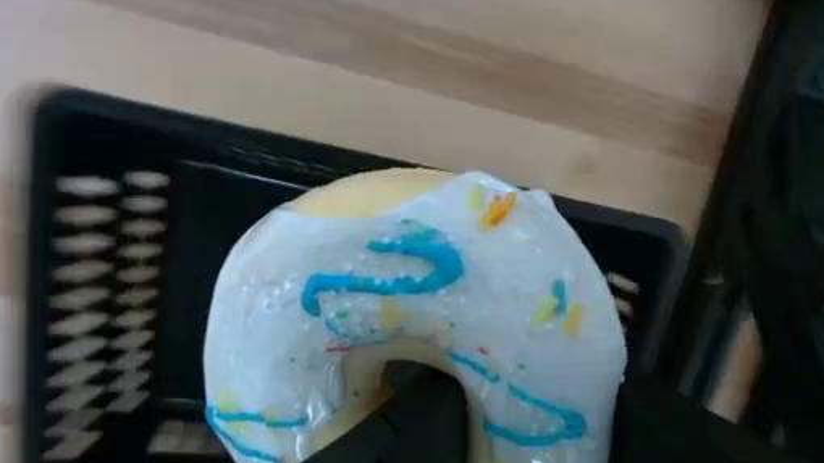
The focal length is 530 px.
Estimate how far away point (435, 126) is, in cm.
17.5
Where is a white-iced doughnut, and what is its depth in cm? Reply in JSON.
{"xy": [432, 317], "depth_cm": 8.0}
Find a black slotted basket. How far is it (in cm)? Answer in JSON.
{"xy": [115, 292], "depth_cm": 15.4}
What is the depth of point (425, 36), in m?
0.166
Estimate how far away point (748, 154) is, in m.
0.193
